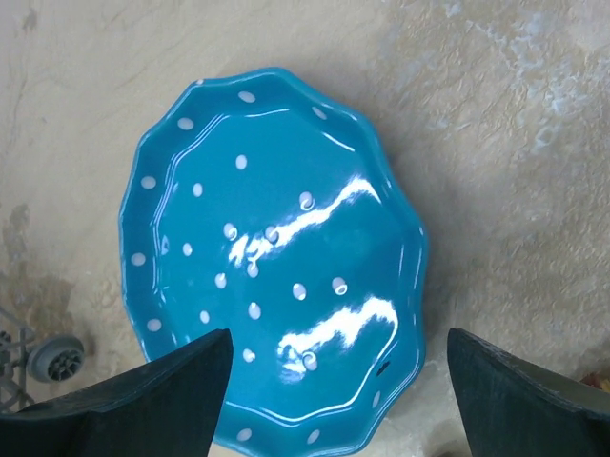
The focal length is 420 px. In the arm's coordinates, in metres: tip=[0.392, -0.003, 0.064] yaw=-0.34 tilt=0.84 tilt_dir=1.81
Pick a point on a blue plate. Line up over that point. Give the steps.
Blue plate: pixel (274, 243)
Going straight down, the gripper lands at: (387, 310)
Gap right in the picture: about -0.062 m
Gap up in the picture: about 0.027 m
Picture right, in the arm's axes = (cos(yaw), sin(yaw)) = (cos(-0.34), sin(-0.34)) = (0.943, -0.333)
Picture up, in the arm's axes = (-sin(yaw), cos(yaw)) = (0.333, 0.943)
Move = gap right * picture right + gap up * picture up = -0.062 * (0.943, -0.333) + 0.027 * (0.333, 0.943) = (-0.049, 0.046) m
Target = tip + move = (0.392, -0.003) + (-0.049, 0.046) = (0.343, 0.043) m
Length of the move = sqrt((-0.049)^2 + 0.046^2) = 0.067 m
Lined up already (within 0.02 m)? 0.067 >= 0.02, so no
